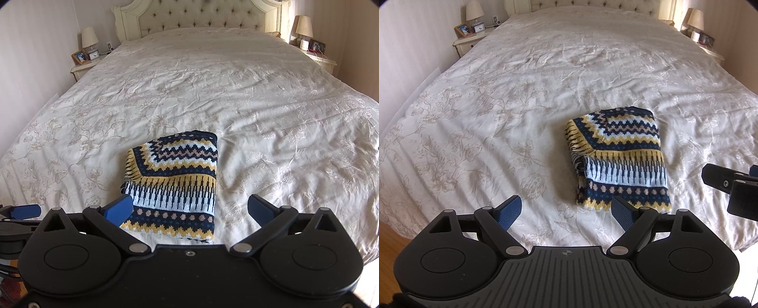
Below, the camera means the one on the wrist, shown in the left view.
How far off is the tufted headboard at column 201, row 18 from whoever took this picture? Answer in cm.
Around 110.2 centimetres.
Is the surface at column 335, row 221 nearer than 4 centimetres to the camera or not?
No.
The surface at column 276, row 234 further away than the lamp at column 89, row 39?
No.
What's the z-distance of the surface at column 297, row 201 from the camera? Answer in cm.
Around 33.3 centimetres.
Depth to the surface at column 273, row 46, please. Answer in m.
Around 0.951 metres.
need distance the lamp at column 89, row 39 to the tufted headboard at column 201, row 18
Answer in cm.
Around 132.5 centimetres.
